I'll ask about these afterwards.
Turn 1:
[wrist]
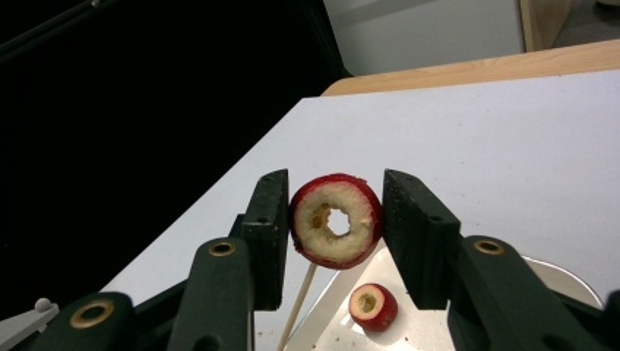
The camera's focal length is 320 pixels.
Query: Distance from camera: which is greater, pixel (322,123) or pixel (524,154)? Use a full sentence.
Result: Depth comparison of pixel (322,123) and pixel (524,154): the farther is pixel (322,123).
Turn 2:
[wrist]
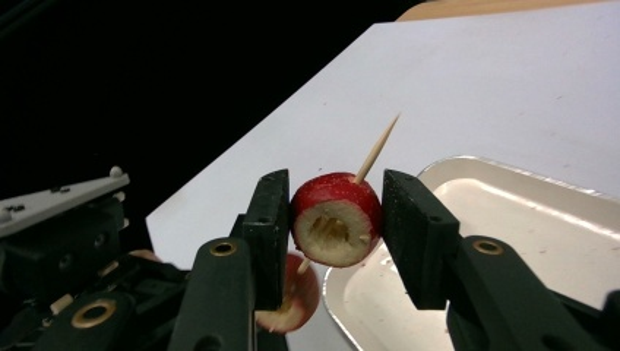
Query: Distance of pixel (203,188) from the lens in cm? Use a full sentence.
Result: The range from the camera to pixel (203,188) is 46.4 centimetres.
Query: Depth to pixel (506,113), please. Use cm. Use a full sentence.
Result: The estimated depth of pixel (506,113) from the camera is 26.5 centimetres.
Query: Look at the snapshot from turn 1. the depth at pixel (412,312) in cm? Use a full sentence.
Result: The distance from the camera to pixel (412,312) comes out to 21.0 centimetres.
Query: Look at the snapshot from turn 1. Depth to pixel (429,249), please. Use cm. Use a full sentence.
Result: Pixel (429,249) is at a depth of 6.8 centimetres.
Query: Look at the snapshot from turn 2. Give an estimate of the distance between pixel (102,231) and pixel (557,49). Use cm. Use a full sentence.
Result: The distance separating pixel (102,231) and pixel (557,49) is roughly 38.1 centimetres.
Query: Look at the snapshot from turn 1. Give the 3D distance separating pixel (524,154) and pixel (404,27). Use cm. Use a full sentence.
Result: The actual distance between pixel (524,154) and pixel (404,27) is close to 139.3 centimetres.
